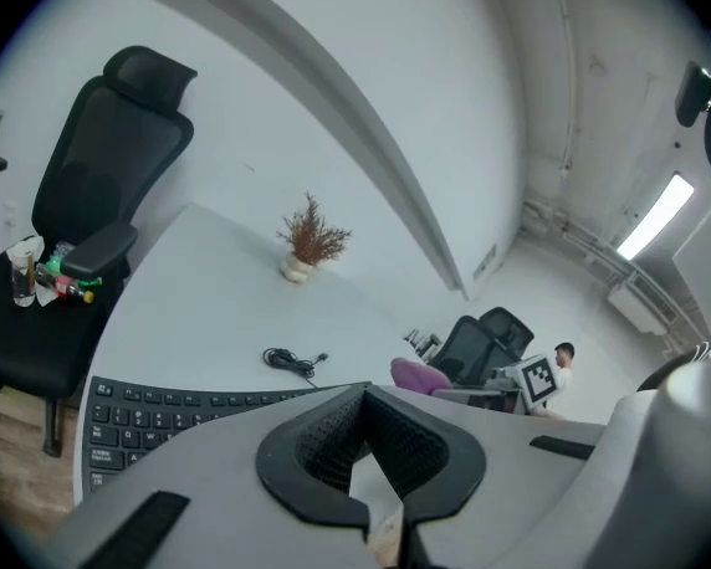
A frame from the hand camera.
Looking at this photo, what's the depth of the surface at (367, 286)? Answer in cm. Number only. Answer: 148.4
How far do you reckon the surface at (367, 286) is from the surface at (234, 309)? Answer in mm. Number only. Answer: 1206
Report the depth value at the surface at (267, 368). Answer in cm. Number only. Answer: 26.7
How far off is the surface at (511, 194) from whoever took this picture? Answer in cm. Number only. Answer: 171.8
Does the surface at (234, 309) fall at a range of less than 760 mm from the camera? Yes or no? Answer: yes
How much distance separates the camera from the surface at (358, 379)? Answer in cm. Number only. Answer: 39.6
